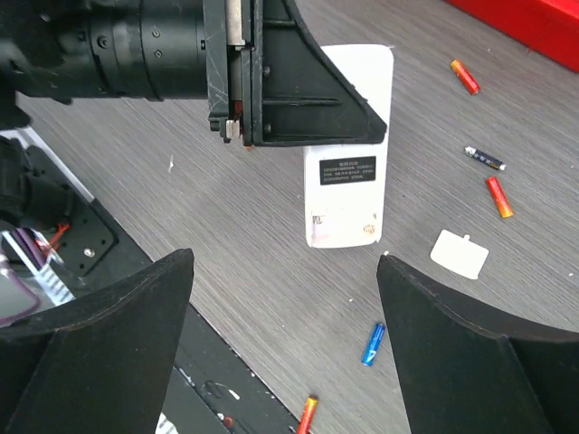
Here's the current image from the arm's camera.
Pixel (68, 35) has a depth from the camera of 16 centimeters.
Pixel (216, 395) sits 38 centimeters from the camera.
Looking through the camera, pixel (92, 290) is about 43 centimeters away.
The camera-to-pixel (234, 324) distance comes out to 39 centimeters.
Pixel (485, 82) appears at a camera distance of 38 centimeters.
